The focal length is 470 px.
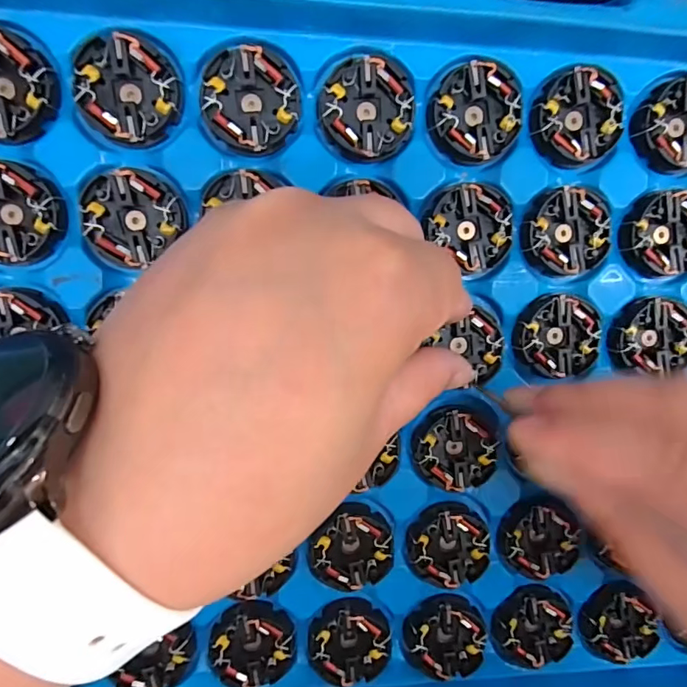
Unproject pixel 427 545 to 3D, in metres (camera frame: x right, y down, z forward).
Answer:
(0.033, 0.079, 0.181)

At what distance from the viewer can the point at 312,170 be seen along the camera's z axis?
16.0 centimetres

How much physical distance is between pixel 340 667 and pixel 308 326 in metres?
0.16

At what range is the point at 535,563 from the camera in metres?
0.18

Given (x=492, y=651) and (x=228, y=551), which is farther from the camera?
(x=492, y=651)

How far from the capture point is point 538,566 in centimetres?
18.4

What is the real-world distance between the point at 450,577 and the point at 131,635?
129 millimetres

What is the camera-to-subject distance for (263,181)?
15.4 centimetres

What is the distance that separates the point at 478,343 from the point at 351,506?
0.259ft

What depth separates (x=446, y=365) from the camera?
149 mm

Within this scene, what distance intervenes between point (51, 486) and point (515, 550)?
16.8cm

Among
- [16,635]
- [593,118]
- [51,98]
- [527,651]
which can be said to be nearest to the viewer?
[16,635]

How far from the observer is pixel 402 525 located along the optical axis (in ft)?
0.60

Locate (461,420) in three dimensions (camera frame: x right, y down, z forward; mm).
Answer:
(44, 29, 174)

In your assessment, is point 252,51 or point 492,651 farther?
point 492,651

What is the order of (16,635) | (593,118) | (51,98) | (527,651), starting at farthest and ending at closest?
1. (527,651)
2. (593,118)
3. (51,98)
4. (16,635)

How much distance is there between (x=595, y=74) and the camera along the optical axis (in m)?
0.16

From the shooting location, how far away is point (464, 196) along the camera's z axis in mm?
162

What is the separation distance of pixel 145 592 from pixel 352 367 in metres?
0.06

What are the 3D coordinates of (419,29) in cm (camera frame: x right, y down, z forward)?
(2.5, -10.4, 15.4)

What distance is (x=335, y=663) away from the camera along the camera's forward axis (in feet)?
0.59

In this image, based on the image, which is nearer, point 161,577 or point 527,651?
point 161,577

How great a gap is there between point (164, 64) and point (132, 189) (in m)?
0.04
